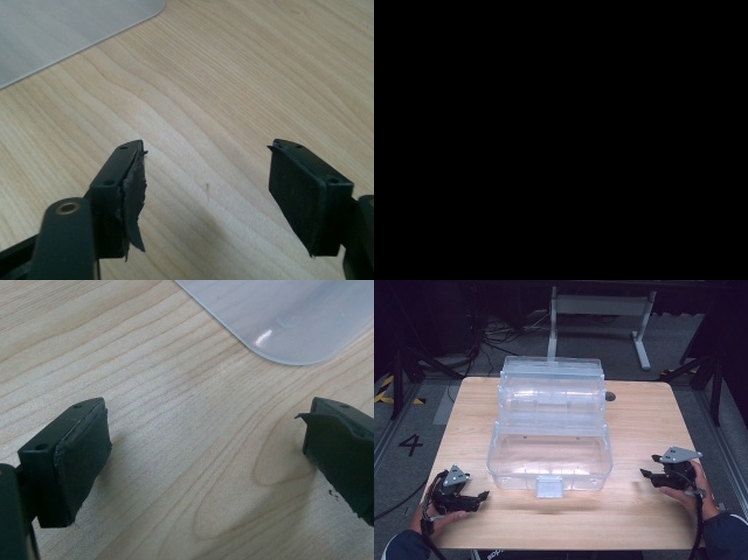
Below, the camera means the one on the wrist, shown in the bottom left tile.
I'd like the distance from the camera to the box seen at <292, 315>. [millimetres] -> 134 millimetres
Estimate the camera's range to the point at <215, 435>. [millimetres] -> 108 millimetres
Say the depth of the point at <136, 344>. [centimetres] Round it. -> 13 centimetres
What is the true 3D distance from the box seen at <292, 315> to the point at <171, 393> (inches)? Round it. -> 3 inches
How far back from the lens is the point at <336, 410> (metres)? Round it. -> 0.08 metres
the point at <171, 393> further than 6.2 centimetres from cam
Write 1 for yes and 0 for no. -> 1
